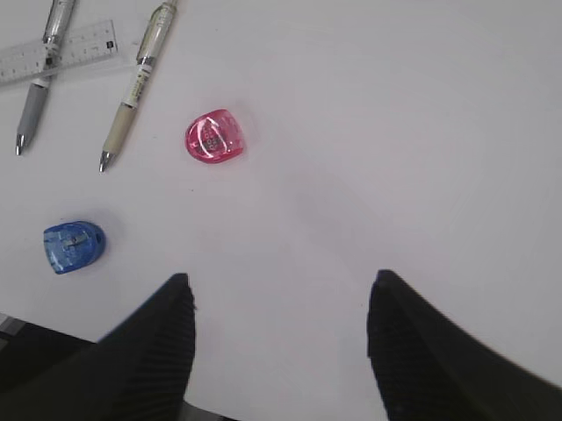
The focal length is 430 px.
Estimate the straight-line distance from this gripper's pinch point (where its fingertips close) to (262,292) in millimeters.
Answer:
222

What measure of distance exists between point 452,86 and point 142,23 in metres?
0.246

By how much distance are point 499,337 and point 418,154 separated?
0.153 meters

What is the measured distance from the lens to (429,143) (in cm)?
33.4

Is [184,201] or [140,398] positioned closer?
[140,398]

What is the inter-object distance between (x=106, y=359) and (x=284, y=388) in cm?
28.9

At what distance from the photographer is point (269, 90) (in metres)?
0.337

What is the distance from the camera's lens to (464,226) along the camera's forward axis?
33.3 centimetres

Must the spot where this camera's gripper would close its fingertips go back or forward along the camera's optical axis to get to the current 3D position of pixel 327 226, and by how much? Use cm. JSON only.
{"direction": "forward", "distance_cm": 21.4}

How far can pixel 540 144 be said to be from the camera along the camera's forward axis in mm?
332

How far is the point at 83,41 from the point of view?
337 mm

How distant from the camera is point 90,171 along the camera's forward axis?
1.112 ft

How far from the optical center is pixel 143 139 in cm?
33.9

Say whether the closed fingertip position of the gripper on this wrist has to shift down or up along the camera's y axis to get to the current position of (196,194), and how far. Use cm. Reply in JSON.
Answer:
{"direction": "up", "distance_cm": 2.5}

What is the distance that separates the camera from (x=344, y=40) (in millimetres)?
336

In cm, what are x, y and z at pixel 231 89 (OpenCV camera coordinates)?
(-4.0, -8.2, 33.8)

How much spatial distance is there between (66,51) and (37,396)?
334mm

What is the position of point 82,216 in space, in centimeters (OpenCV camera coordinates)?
(-15.6, 1.8, 33.9)

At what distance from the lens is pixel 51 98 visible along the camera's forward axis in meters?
0.340

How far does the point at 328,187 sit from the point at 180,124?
0.126m

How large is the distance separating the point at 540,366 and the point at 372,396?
0.428ft

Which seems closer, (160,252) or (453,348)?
(453,348)

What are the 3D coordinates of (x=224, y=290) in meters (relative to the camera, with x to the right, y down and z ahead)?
(-0.046, 0.076, 0.337)

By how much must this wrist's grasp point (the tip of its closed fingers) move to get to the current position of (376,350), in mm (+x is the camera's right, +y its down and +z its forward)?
(25, 15, -9)
